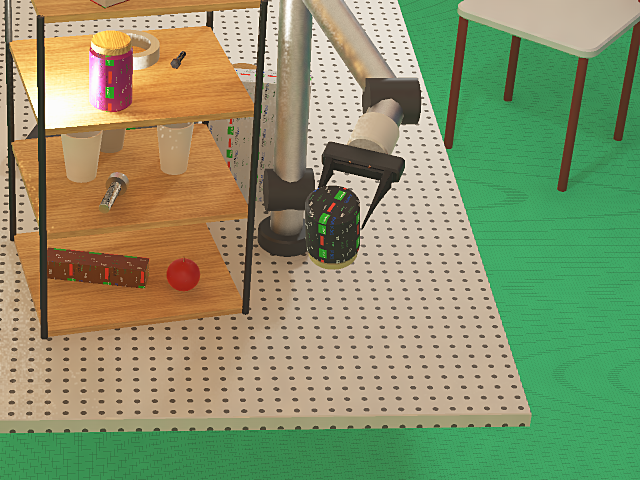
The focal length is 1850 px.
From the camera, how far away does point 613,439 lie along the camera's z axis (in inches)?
172.72

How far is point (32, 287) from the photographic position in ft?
10.844

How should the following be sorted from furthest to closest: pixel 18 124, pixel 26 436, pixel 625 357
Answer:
pixel 625 357, pixel 26 436, pixel 18 124

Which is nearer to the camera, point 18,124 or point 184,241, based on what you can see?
point 184,241

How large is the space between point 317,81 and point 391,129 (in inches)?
40.37

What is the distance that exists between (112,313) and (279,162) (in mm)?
423

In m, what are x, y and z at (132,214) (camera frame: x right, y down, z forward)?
(-0.320, -0.044, 3.158)

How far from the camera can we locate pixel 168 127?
3.279 meters

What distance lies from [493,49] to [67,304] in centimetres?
306.5

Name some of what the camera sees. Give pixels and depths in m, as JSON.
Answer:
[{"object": "jar", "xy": [332, 227], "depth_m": 2.877}, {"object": "cup", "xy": [81, 155], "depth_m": 3.195}]

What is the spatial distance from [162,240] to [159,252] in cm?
4.1

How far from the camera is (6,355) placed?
10.342 feet

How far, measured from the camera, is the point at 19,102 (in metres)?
3.890

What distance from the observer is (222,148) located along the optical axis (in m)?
3.563

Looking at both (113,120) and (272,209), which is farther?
(272,209)

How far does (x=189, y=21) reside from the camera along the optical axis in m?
4.264

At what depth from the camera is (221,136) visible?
11.641ft

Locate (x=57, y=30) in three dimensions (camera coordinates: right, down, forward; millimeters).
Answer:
(-593, -473, 4179)
